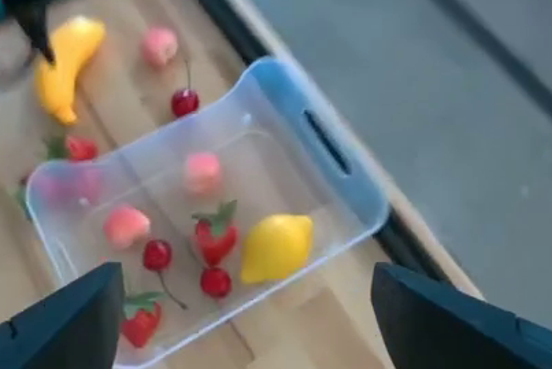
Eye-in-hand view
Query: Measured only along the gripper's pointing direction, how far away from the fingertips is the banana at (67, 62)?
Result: 28.4 centimetres
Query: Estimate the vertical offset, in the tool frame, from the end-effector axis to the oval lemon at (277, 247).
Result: 7.5 centimetres down
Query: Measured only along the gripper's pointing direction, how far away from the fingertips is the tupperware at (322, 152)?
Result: 22.5 centimetres
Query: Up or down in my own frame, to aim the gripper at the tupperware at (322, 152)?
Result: Down
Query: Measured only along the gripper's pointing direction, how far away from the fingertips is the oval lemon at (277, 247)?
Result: 17.7 centimetres
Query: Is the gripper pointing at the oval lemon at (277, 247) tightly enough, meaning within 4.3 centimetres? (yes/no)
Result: No
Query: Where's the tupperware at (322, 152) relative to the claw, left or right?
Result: Right
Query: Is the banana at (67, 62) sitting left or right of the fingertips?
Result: Left
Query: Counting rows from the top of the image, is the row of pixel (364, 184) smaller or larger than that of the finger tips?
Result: Smaller
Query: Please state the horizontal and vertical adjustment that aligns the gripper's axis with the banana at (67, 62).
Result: 13.6 centimetres left and 3.9 centimetres up
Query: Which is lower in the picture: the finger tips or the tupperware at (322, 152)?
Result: The finger tips
